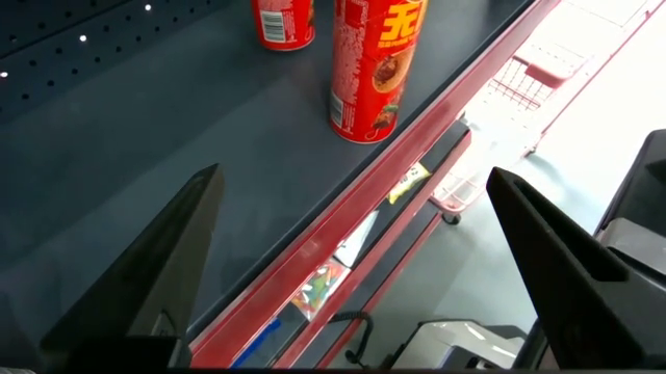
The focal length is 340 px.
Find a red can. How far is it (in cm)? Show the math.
Position in the image: (283, 16)
Edge pixels: (256, 25), (313, 25)
Size in the image = 313 - 256 = 57 px
True size: about 6.3 cm
Depth = focal length * true size / size in the image = 340 * 6.3 / 57 = 37.6 cm
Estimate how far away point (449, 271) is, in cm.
126.8
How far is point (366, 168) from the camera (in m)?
0.31
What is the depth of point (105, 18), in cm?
35.3
